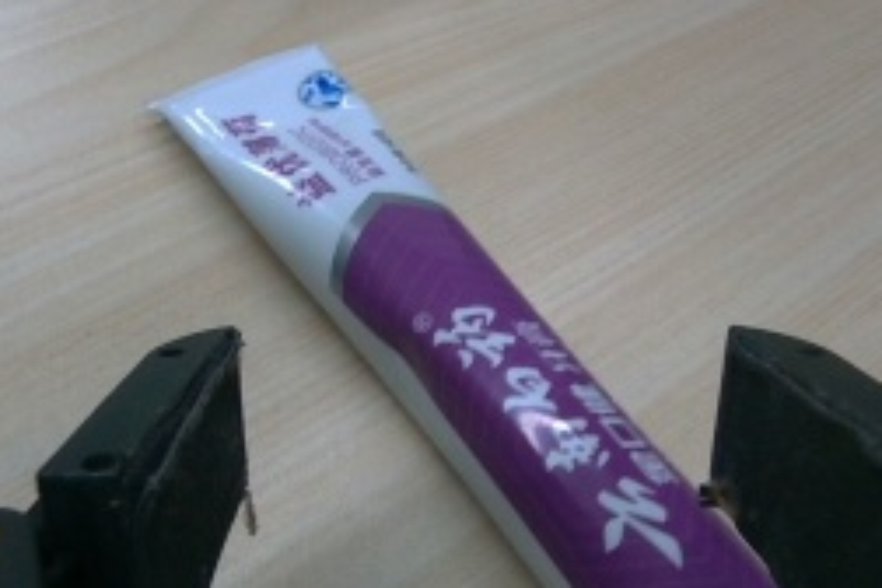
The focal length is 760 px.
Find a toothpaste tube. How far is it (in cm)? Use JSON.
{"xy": [649, 572], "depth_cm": 11.1}
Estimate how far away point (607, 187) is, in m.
0.19
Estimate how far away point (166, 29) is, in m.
0.20
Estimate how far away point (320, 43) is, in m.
0.20
